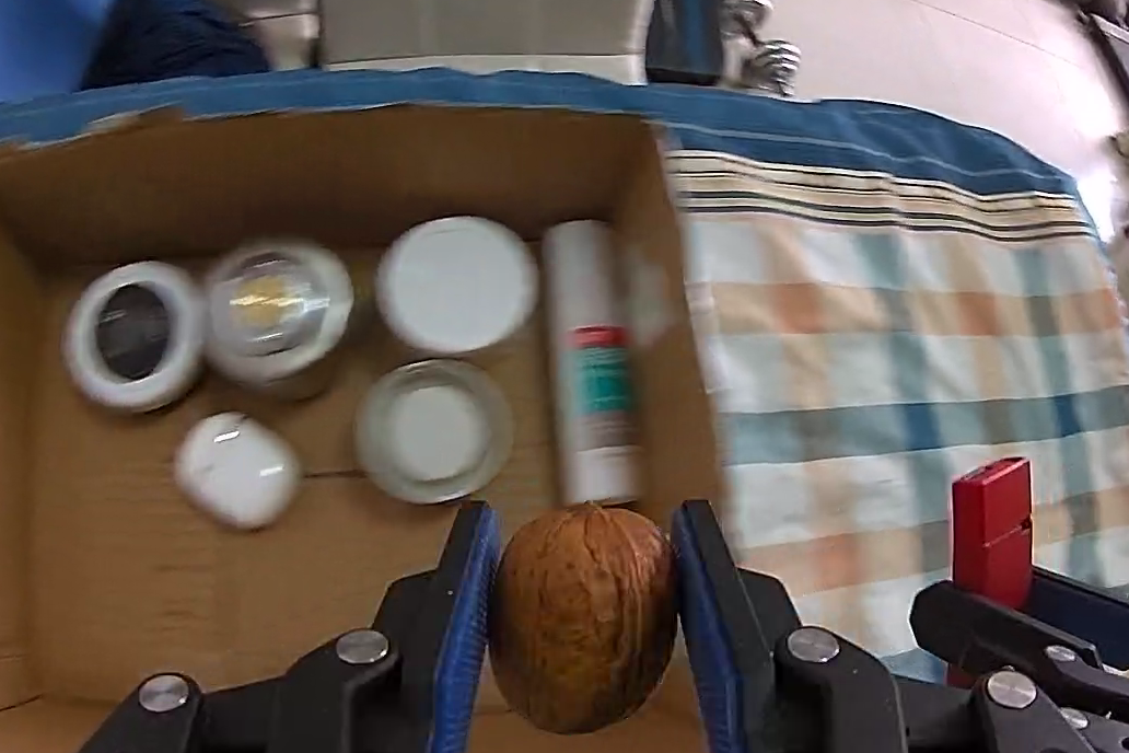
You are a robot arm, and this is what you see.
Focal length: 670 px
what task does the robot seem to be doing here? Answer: moving an object into or out of a box
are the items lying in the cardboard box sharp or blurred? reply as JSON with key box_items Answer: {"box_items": "blurred"}
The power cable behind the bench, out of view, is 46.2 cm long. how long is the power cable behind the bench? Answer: The power cable is 46.2 cm long.
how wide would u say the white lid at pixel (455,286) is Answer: ~3.1 inches
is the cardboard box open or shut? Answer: The cardboard box is open at the top.
